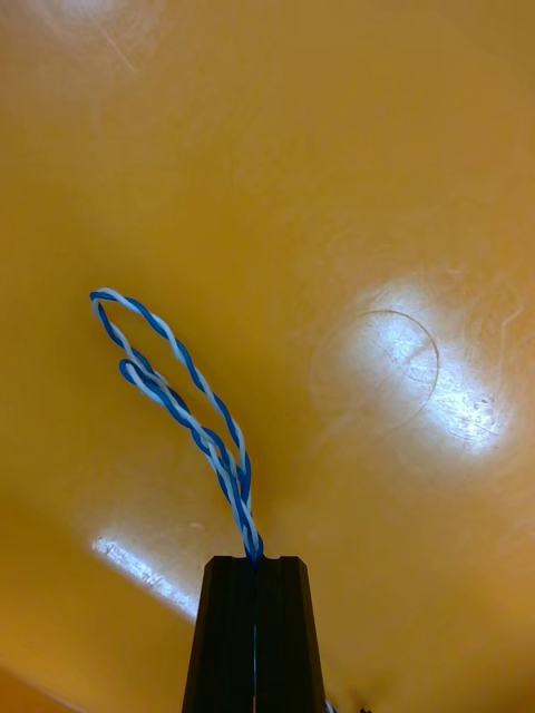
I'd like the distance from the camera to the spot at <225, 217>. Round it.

9 cm

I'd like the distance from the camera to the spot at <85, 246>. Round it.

9 cm

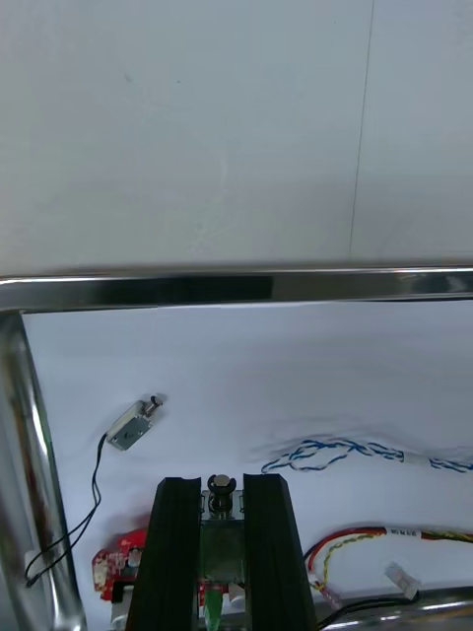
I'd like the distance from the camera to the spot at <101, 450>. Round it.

19 cm

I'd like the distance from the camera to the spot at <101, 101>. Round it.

14 cm

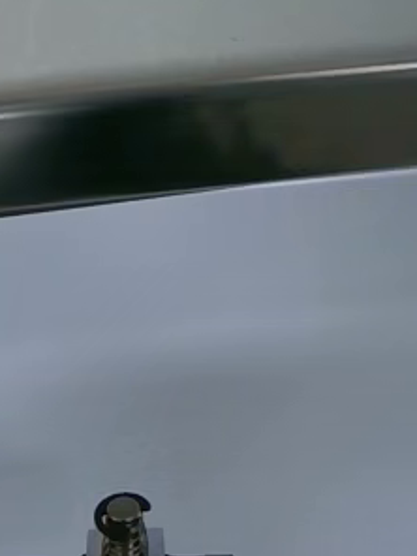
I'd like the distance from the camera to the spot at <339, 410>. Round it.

13 cm

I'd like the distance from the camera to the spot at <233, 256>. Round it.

12 cm

